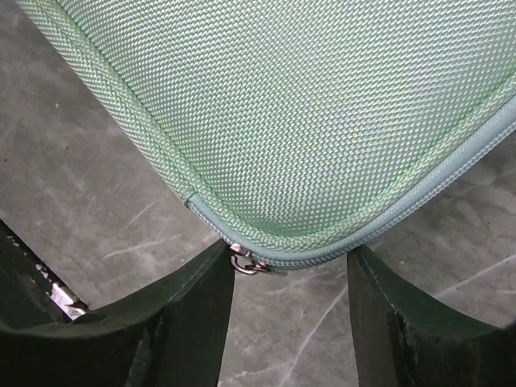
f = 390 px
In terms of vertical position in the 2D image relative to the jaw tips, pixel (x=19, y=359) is further down.
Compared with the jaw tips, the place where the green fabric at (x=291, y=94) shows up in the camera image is higher.
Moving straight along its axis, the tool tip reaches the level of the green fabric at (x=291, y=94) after 25 millimeters.
